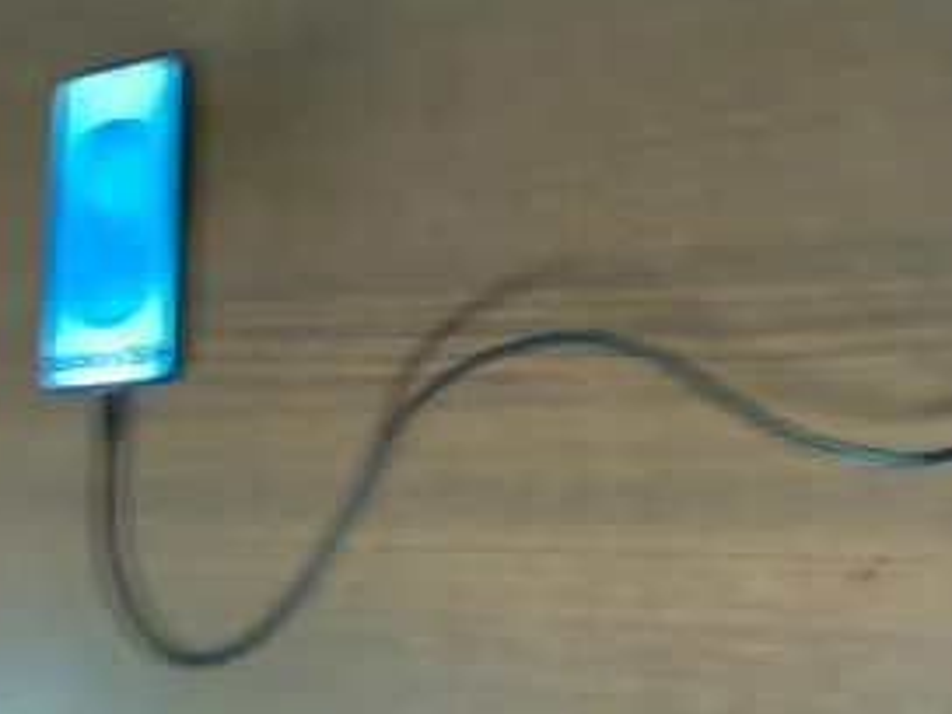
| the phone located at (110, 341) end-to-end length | 15.8 cm |
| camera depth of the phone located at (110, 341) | 53.4 cm |
